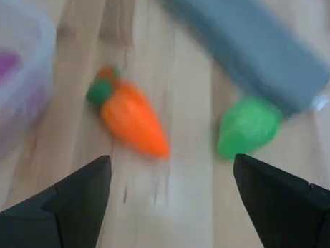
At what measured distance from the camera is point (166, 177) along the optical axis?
21.5 centimetres

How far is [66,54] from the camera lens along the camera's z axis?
233 millimetres

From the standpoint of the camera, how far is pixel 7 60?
0.170 meters

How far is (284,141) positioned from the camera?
264 mm

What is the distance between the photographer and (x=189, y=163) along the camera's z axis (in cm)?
22.6

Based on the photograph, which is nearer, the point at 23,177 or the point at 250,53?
the point at 23,177

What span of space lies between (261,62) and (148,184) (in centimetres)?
19.1

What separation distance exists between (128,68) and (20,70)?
129mm

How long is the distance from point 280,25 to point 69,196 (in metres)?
0.341

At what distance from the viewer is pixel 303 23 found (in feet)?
1.143

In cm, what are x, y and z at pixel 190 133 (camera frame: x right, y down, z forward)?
(2.5, 0.9, 23.7)

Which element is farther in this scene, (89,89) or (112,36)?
(112,36)

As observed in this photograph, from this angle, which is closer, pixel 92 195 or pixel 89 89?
pixel 92 195

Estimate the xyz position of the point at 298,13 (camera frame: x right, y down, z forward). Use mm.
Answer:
(197, -164, 354)

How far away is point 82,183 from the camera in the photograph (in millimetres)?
74

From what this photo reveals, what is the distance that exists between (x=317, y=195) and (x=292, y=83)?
0.786ft

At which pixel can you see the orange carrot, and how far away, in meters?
(134,122), 0.191 meters

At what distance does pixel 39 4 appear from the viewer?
24.7cm
